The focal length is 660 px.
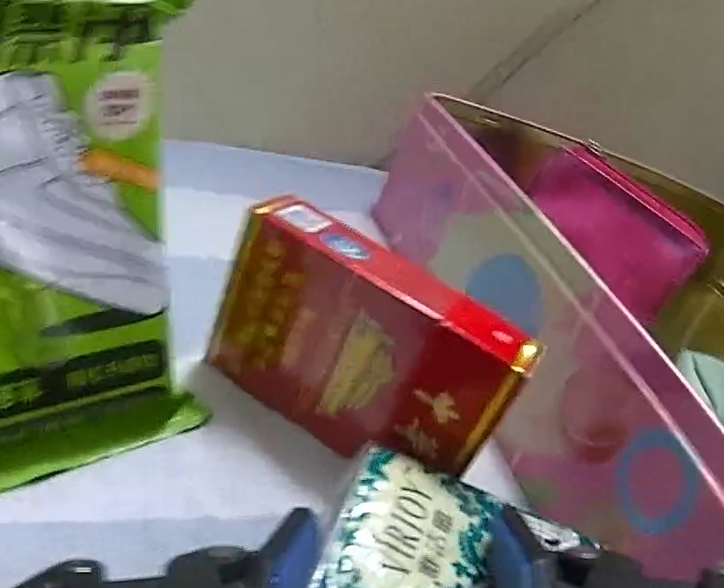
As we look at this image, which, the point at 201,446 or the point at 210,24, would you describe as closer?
the point at 201,446

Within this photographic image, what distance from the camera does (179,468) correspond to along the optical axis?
0.156 meters

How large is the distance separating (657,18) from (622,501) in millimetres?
350

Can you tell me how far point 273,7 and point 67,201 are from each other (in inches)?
7.76

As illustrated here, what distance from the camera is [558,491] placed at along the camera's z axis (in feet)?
0.602

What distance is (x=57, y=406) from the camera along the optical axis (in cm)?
14.4

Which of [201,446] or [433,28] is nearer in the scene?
[201,446]

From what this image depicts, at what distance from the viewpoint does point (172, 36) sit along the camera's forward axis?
286 mm

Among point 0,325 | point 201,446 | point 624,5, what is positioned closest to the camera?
point 0,325

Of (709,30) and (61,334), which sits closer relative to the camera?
(61,334)

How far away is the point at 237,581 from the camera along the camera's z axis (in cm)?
9.5

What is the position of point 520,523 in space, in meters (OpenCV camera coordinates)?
(0.031, 0.045, 0.123)

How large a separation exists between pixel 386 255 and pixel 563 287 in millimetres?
59

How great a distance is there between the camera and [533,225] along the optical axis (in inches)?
8.38

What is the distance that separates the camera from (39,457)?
0.140m

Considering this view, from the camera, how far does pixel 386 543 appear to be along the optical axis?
0.128 metres

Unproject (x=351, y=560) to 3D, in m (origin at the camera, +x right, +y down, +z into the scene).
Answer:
(-0.002, 0.051, 0.121)

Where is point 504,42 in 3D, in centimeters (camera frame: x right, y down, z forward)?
(7.9, -14.7, 35.8)

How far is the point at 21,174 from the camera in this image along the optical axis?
5.18 inches

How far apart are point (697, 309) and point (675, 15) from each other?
0.214 meters

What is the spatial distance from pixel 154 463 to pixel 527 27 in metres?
0.319

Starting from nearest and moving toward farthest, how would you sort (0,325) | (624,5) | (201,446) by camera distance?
(0,325)
(201,446)
(624,5)
